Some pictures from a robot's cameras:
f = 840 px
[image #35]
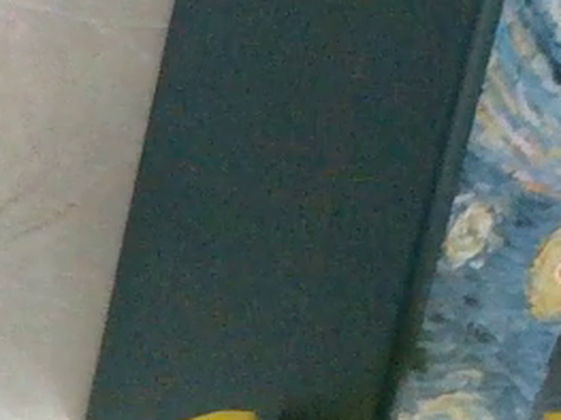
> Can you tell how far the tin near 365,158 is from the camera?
85 millimeters
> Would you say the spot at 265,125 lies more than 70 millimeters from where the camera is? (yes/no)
yes
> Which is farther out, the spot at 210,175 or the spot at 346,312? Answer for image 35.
the spot at 210,175
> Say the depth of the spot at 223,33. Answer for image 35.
121 millimeters
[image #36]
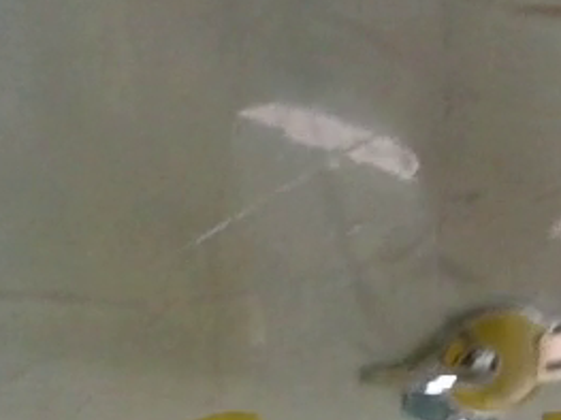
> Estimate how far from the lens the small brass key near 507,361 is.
103 millimeters
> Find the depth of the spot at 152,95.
78 millimeters
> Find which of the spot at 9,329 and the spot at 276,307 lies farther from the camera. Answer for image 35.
the spot at 9,329
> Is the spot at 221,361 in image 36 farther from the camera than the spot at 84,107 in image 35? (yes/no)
no
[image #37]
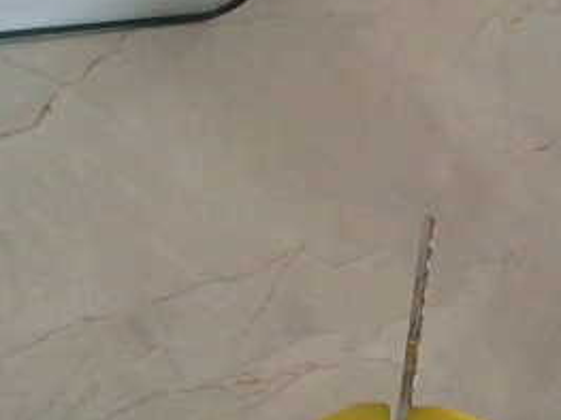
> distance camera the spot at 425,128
337 millimeters
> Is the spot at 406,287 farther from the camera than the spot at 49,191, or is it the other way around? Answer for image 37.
the spot at 406,287
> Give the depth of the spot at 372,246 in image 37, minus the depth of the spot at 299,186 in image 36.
208 millimeters
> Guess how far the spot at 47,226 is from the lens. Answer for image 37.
221 millimeters
